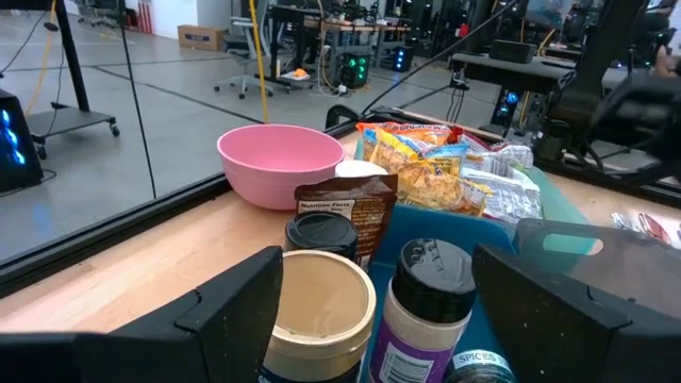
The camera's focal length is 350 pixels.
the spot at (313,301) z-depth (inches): 6.9
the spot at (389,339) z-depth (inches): 7.5
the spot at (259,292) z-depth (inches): 3.3
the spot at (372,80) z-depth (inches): 225.0
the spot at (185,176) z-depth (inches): 90.4
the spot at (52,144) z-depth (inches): 97.4
